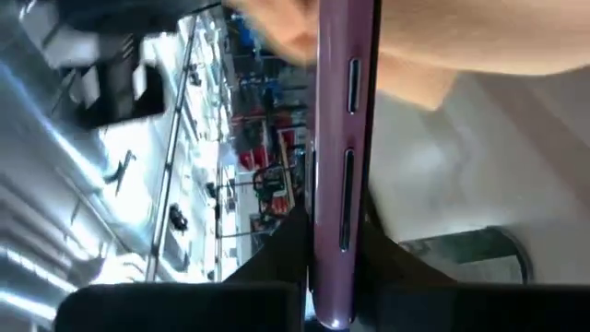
Find the distance between the surface at [528, 148] and the camera. Use cm. Return JSON.
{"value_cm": 24.9}
Find the distance between the surface at [500, 229] and the camera. Use cm. Return JSON.
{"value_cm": 29.3}
Find the distance between the surface at [573, 231] and the camera. Use cm. Return JSON.
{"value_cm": 21.9}
